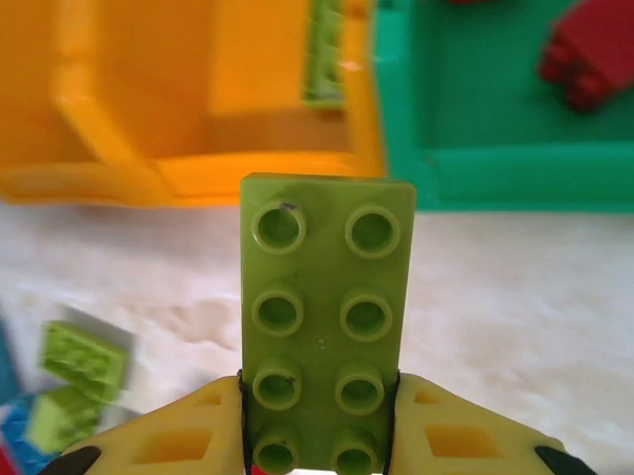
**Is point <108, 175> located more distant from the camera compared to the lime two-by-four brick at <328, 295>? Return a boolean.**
true

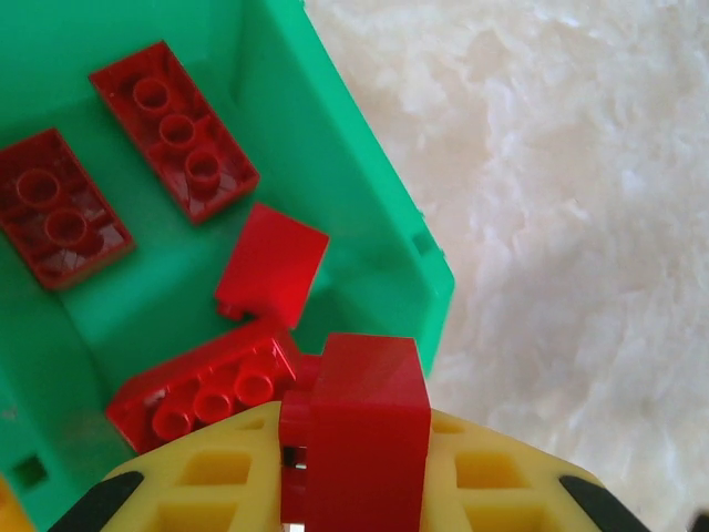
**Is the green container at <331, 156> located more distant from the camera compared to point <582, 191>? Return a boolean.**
false

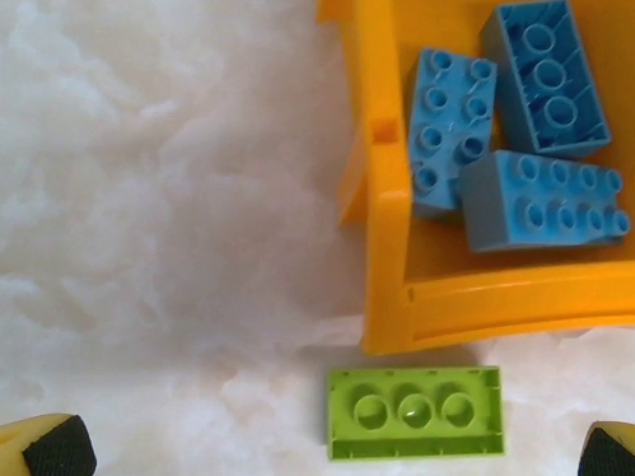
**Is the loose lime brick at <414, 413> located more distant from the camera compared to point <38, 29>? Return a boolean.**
false

